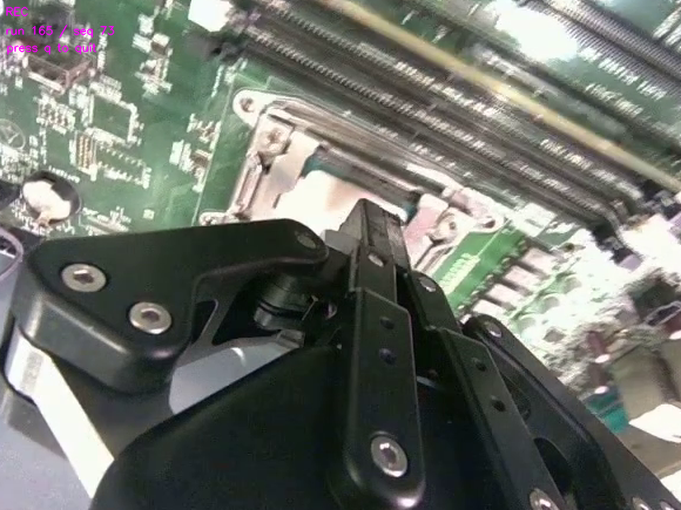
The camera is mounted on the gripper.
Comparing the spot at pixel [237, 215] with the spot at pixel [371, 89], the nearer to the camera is the spot at pixel [371, 89].
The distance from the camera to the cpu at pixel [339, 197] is 168 mm.
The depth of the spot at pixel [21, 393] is 77 mm.
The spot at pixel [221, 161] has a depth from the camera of 175 mm.
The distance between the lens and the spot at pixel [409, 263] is 134 mm.
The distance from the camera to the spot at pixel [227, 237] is 99 mm.
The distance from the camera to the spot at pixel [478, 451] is 74 mm.
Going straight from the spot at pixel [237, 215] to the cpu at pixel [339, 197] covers 43 mm.
